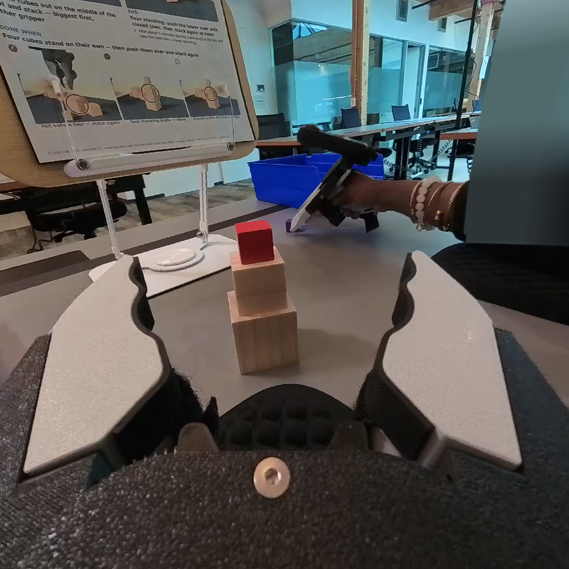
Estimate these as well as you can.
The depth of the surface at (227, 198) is 4.26 metres.
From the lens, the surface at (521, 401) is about 0.07 metres away.
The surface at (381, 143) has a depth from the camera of 3.98 metres.
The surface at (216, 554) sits 0.04 metres from the camera.
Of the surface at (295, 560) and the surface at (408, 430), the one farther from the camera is the surface at (408, 430).
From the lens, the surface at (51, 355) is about 0.08 metres away.
